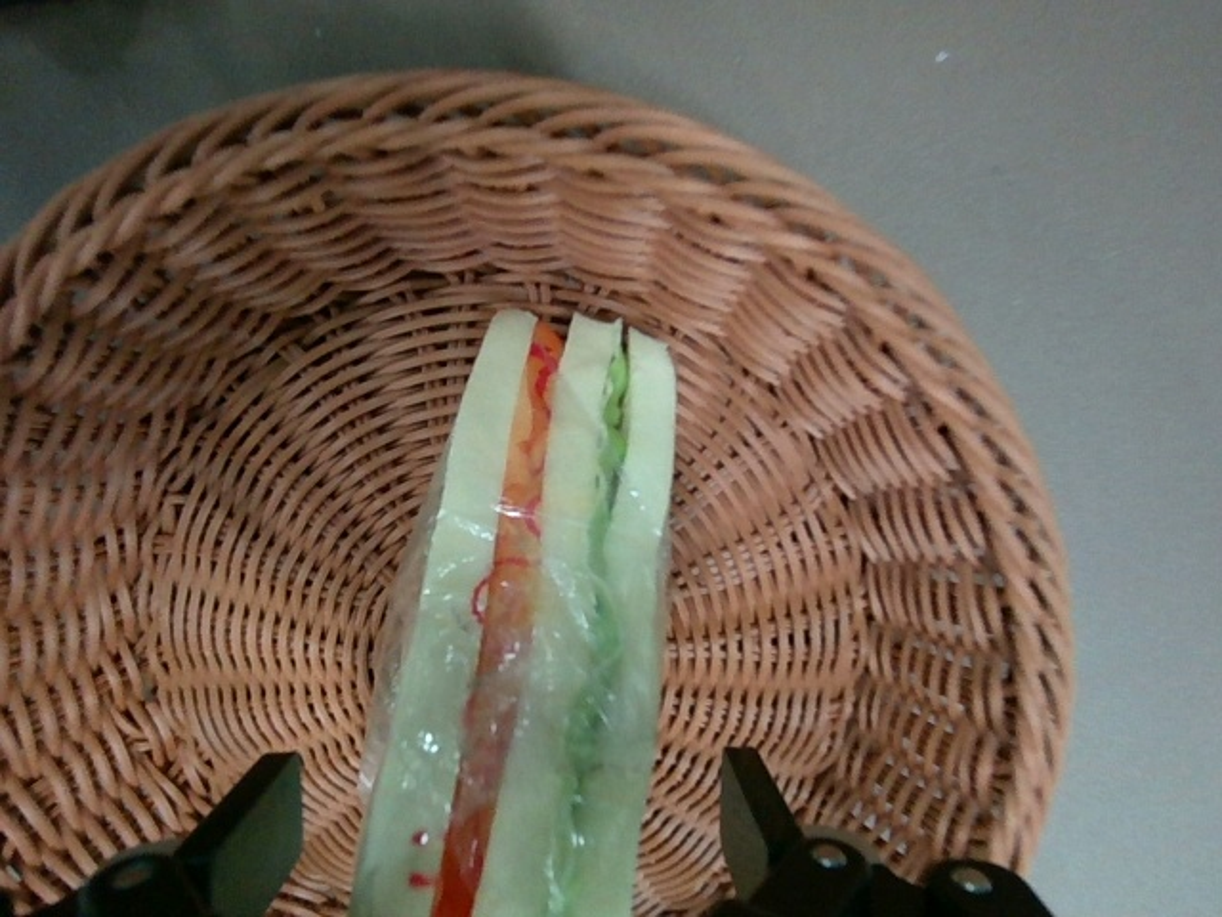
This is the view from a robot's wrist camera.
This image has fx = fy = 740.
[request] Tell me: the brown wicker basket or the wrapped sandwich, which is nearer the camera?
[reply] wrapped sandwich
